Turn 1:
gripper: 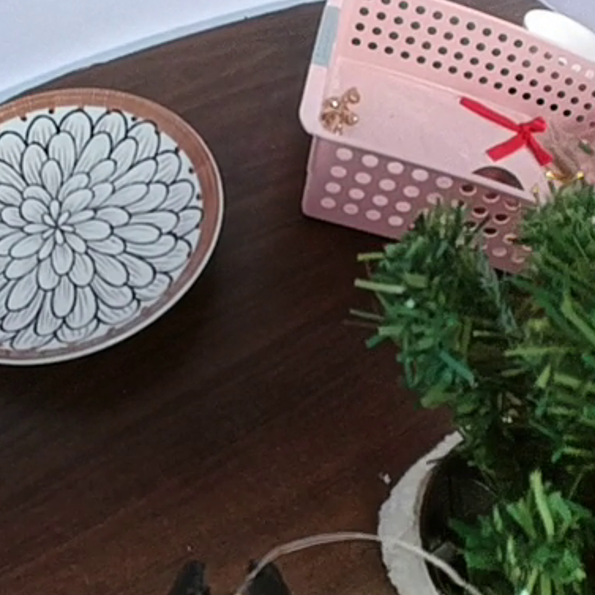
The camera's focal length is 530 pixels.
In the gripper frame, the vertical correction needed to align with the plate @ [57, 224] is 0.003 m up.
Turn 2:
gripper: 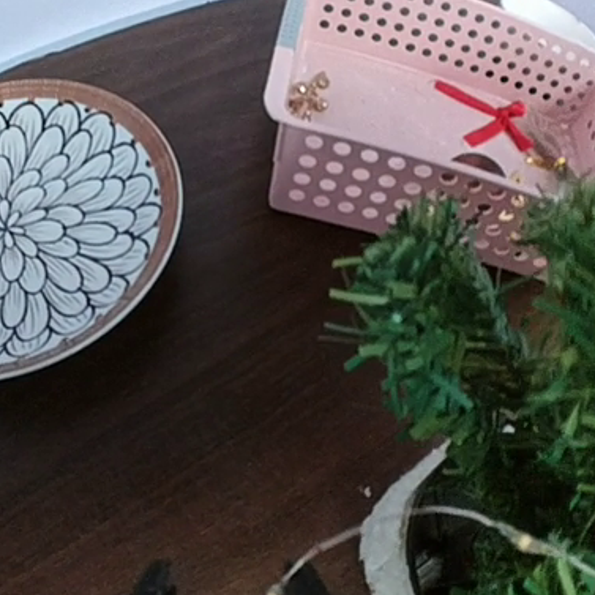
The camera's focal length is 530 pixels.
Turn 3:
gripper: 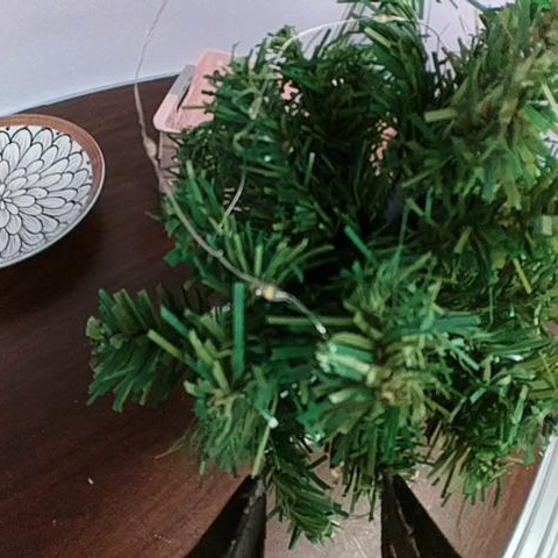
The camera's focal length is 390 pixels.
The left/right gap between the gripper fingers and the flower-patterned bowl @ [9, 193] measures 0.293 m to the left.
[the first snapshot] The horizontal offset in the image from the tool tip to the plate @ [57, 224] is 0.110 m to the left.
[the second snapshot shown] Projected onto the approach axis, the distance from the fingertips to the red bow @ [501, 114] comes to 0.361 m.
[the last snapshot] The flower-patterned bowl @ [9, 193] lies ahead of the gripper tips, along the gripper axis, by 0.224 m.
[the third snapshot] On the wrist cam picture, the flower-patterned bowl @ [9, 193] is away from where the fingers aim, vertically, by 0.055 m up.
